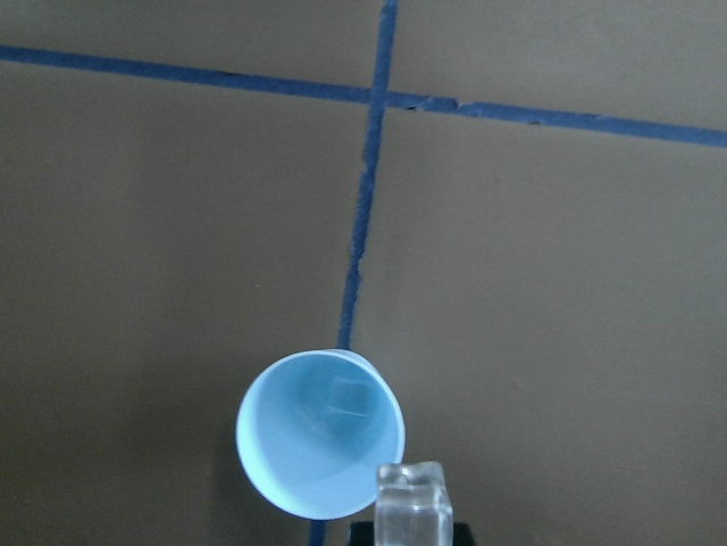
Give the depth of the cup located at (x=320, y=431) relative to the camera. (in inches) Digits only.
12.3

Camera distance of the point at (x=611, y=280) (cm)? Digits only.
31.6

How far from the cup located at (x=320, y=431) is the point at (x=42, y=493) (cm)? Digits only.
18.5

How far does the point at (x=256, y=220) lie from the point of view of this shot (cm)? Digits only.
32.7

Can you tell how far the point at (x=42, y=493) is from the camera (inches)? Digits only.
13.1

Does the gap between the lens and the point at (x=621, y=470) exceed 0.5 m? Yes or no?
no

